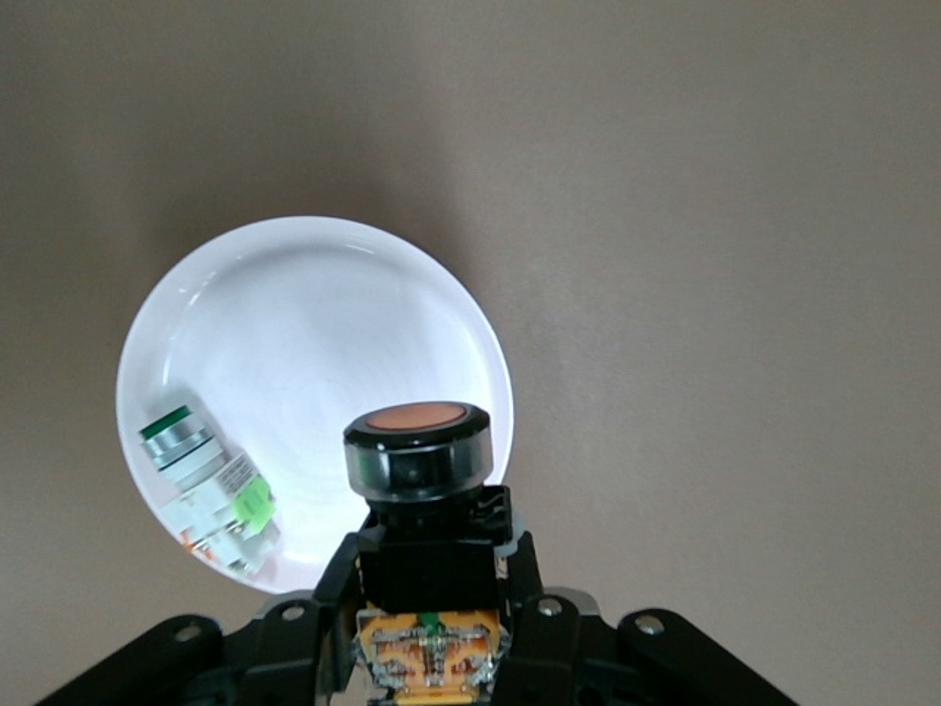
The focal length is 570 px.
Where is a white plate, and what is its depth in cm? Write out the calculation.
Location: (299, 324)
Edge pixels: (137, 483), (469, 297)
Size in the image = √((469 - 137)² + (483 - 297)²) = 381 px
Physical size ≈ 17.8 cm
Depth = focal length · physical size / size in the image = 570 · 17.8 / 381 = 26.6 cm
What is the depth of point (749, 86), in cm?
25.9
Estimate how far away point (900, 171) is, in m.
0.267
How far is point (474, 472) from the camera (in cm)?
13.0
